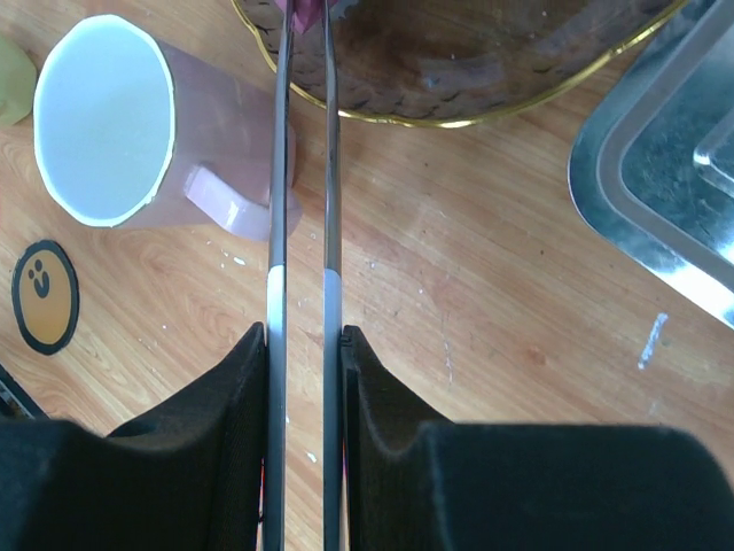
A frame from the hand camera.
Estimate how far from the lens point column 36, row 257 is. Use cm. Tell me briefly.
Along the camera's viewing axis, point column 36, row 257 is 37.5 cm out.
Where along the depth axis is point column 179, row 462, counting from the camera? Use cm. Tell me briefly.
The estimated depth of point column 179, row 462 from the camera is 5.3 cm.
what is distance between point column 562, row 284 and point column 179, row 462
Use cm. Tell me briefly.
Point column 562, row 284 and point column 179, row 462 sit about 21.3 cm from each other.
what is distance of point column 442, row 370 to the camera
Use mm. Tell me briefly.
Point column 442, row 370 lies at roughly 258 mm from the camera.
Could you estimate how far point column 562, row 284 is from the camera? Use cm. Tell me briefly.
The depth of point column 562, row 284 is 23.4 cm.
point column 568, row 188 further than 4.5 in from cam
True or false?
True.
